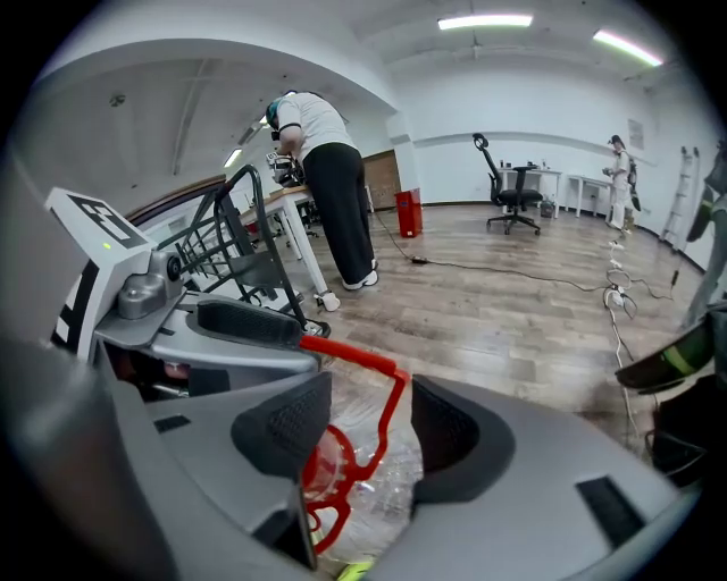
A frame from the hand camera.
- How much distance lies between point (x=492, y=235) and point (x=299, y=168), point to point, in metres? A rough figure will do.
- 2.0 meters.
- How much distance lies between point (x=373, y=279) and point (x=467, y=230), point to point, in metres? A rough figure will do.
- 1.5 meters.
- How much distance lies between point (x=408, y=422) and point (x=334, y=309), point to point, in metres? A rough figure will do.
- 0.8 meters.
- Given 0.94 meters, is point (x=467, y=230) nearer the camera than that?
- No.
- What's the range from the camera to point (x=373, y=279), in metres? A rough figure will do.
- 1.3 meters.
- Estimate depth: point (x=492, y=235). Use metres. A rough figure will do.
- 1.6 meters.
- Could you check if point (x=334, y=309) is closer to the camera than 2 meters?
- Yes.
